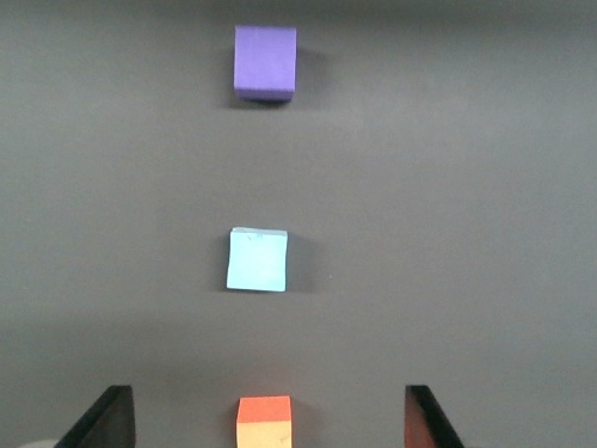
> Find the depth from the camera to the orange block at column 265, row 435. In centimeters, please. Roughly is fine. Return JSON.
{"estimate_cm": 51}
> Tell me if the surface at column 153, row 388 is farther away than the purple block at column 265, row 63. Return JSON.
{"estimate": true}
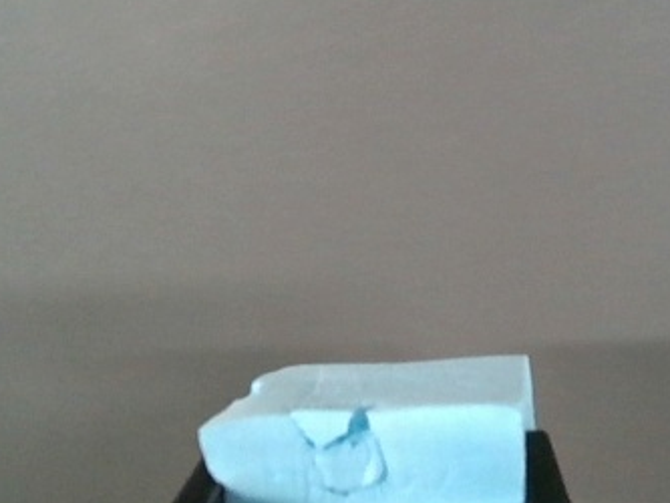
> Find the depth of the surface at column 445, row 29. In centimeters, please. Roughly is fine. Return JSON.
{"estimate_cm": 29}
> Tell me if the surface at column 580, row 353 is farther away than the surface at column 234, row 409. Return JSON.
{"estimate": true}
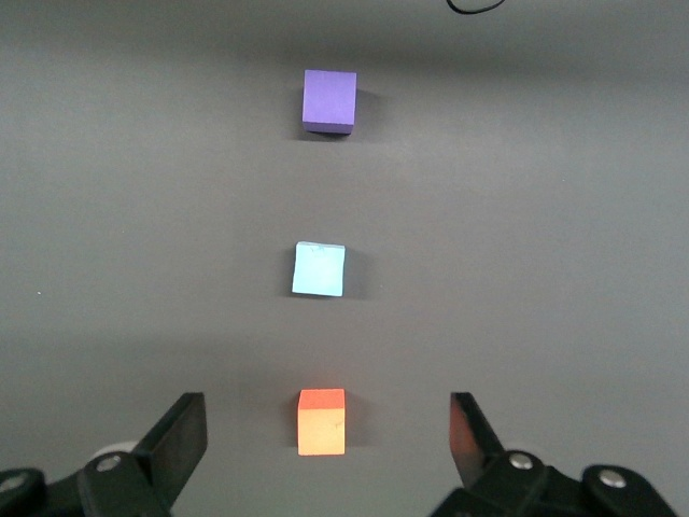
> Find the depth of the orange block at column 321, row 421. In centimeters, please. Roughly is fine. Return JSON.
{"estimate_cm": 54}
